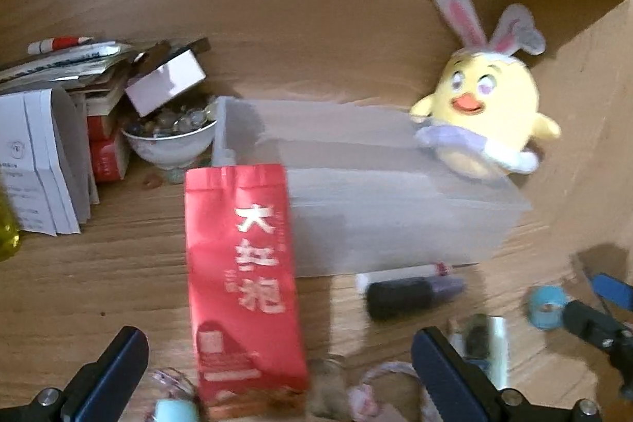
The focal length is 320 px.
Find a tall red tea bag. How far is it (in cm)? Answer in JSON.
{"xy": [238, 232], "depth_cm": 16.1}
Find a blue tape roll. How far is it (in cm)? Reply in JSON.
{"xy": [548, 300], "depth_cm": 18.9}
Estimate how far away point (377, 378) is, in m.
0.177
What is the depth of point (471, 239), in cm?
22.7
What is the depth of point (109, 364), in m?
0.078
